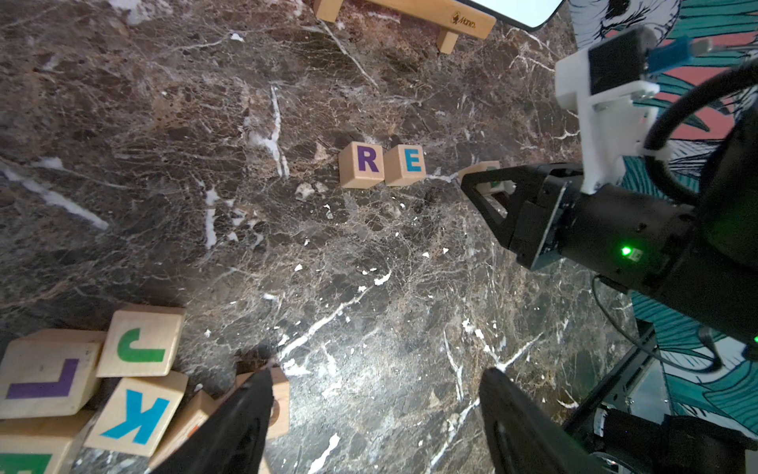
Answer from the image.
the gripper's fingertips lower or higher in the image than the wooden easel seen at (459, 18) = Lower.
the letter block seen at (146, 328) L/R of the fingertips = Left.
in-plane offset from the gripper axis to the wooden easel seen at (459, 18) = Right 9 centimetres; up 14 centimetres.
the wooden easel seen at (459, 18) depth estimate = 27 centimetres.
